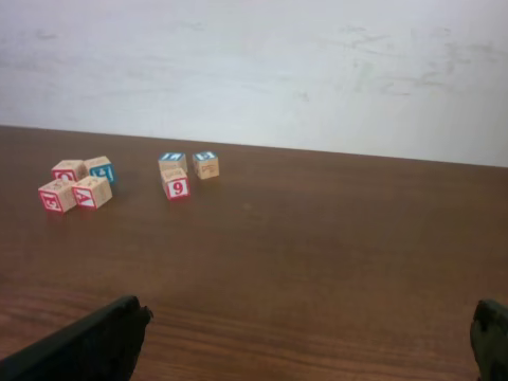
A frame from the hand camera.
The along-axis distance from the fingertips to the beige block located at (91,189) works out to 31 centimeters.
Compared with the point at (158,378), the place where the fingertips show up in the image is higher.
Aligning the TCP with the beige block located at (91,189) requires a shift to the left.
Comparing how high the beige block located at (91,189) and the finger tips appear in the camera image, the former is higher.
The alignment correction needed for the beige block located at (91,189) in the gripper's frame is 27 centimeters left and 11 centimeters down.
